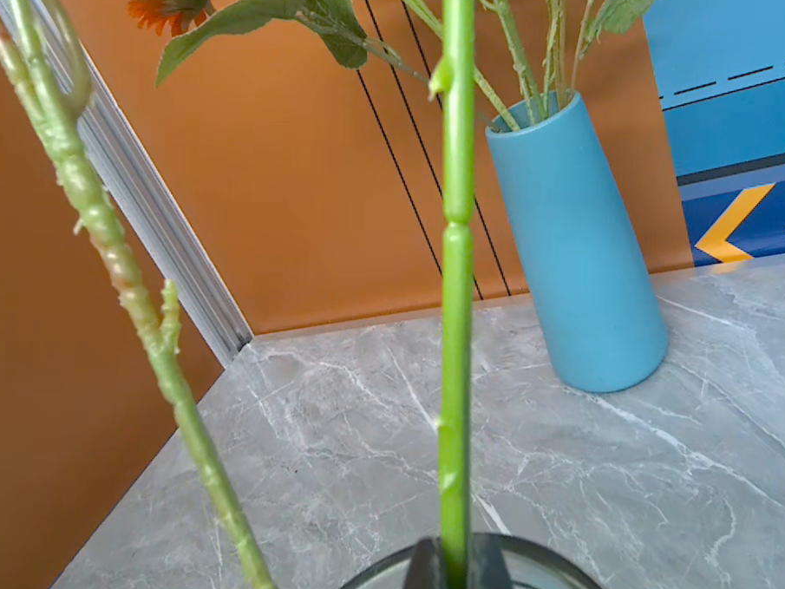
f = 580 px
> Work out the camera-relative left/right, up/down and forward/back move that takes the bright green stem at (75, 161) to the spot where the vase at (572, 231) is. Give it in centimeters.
16.1 cm to the right, 1.3 cm down, 28.9 cm forward
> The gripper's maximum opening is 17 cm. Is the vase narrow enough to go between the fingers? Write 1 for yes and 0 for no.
1
